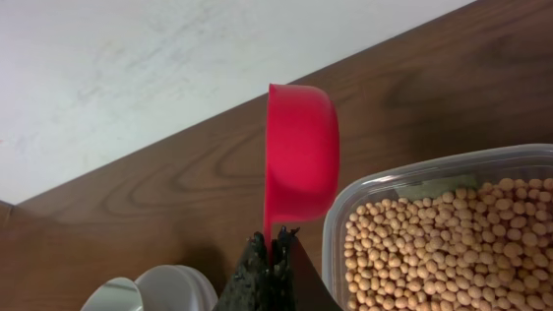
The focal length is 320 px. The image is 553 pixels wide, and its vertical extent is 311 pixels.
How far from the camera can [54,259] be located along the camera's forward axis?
58.5 cm

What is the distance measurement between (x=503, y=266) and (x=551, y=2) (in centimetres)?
26.2

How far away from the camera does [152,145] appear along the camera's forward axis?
58.9cm

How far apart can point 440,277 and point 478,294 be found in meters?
0.02

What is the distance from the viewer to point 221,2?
1.156 ft

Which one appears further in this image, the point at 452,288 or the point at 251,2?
the point at 251,2

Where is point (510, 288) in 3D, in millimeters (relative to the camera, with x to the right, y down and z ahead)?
(123, 70, 173)

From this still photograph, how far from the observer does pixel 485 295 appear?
175 mm

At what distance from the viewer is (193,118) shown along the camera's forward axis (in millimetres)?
521

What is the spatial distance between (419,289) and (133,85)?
0.44 metres

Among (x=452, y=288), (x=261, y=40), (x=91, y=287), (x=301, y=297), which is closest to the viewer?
(x=301, y=297)

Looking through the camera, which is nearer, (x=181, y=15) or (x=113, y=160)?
(x=181, y=15)

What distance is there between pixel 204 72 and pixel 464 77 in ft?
1.02

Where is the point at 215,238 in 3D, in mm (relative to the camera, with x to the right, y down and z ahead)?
(-73, 99, 380)

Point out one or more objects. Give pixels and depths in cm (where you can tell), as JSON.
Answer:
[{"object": "red scoop", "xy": [301, 152]}, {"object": "clear tub", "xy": [424, 172]}, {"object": "beans", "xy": [444, 261], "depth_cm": 19.2}, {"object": "plain white wall", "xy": [150, 64], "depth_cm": 43.0}]

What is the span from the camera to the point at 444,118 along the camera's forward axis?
0.29 metres

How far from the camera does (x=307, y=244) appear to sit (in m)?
0.31

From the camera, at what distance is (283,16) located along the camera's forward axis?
1.196 feet
